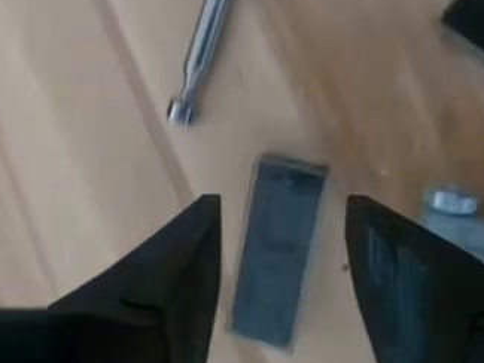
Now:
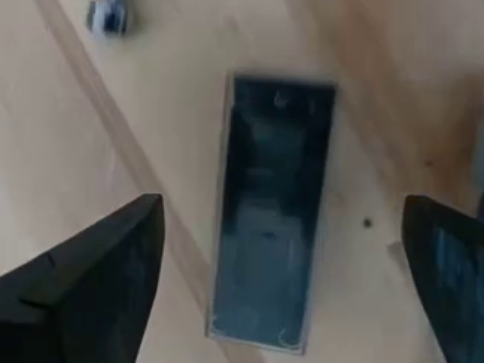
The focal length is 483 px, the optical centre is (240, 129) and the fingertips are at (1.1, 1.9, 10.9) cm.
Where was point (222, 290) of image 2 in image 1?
[239, 303]
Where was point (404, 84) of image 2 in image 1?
[375, 177]
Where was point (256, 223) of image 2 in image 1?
[265, 259]
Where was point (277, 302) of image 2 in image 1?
[275, 314]
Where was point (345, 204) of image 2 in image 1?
[328, 253]
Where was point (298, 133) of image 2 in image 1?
[298, 201]
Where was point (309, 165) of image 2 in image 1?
[303, 223]
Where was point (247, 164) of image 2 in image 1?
[263, 219]
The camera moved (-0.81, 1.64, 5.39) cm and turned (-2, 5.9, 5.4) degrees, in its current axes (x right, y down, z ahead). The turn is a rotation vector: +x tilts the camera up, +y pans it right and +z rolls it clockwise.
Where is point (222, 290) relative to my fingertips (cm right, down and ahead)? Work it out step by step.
Same point in image 1: (239, 303)
Lens distortion: small
Corrected for the turn = (239, 303) rotated by (2, -5.9, -5.4) degrees = (205, 286)
Shift in x = 205 - 222 = -17 px
Pixels from centre = 205 - 240 = -35 px
Depth = (focal length * move right - pixels from centre * move ahead) / shift = (483 * (-0.81) - (-35) * 5.39) / (-17) = (-391.23 - (-188.65)) / (-17) = -202.58 / (-17) = 11.9 cm
Right of the camera = (x - centre x) * depth / focal length = (222 - 240) * 11.9 / 483 = -0.4 cm
Down from the camera = (y - centre y) * depth / focal length = (290 - 129) * 11.9 / 483 = 4.0 cm
Offset = (right, down, depth) - fingertips = (-0.4, 4.0, 11.9) - (1.1, 1.9, 10.9) = (-1.5, 2.1, 1.0) cm
Between the fingers? no
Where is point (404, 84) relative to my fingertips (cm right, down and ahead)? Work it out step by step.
Same point in image 1: (375, 177)
Lens distortion: small
Corrected for the turn = (375, 177) rotated by (2, -5.9, -5.4) degrees = (326, 149)
Shift in x = 326 - 404 = -78 px
Pixels from centre = 326 - 240 = 86 px
Depth = (focal length * move right - pixels from centre * move ahead) / shift = (483 * (-0.81) - 86 * 5.39) / (-78) = (-391.23 - 463.54) / (-78) = -854.77 / (-78) = 11.0 cm
Right of the camera = (x - centre x) * depth / focal length = (404 - 240) * 11.0 / 483 = 3.7 cm
Down from the camera = (y - centre y) * depth / focal length = (84 - 129) * 11.0 / 483 = -1.0 cm
Offset = (right, down, depth) - fingertips = (3.7, -1.0, 11.0) - (1.1, 1.9, 10.9) = (2.6, -2.9, 0.1) cm
Between the fingers? no
